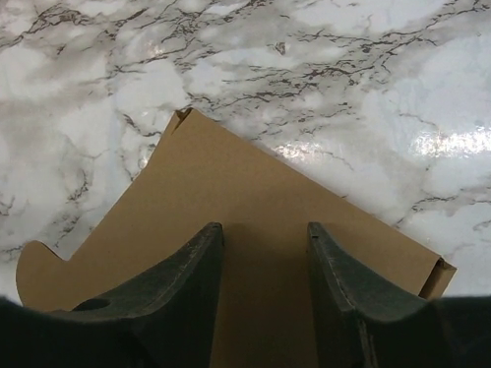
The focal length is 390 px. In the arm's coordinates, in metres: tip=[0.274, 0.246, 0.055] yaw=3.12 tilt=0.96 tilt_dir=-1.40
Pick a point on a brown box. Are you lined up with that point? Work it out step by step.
Brown box: pixel (204, 175)
Spot straight below the gripper: (267, 232)
Offset right in the picture ~ -0.027 m
Offset up in the picture ~ 0.023 m
Picture right, in the arm's axes = (cos(yaw), sin(yaw)) = (cos(3.12), sin(3.12)) = (-1.000, 0.022)
Picture up, in the arm's axes = (-sin(yaw), cos(yaw)) = (-0.022, -1.000)
Move = offset right * picture right + offset up * picture up = -0.027 * (-1.000, 0.022) + 0.023 * (-0.022, -1.000) = (0.026, -0.024) m
Goal = tip + move = (0.274, 0.246) + (0.026, -0.024) = (0.300, 0.222) m
Length of the move = sqrt(0.026**2 + (-0.024)**2) = 0.035 m
Lined up (within 0.02 m)? 0.035 >= 0.02, so no
